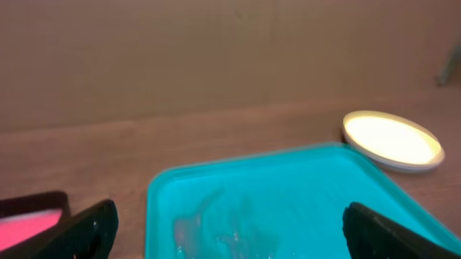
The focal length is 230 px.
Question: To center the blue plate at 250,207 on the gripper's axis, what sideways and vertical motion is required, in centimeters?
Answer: 3.0 right, 20.1 down

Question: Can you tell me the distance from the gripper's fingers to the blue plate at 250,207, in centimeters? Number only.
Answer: 29.1

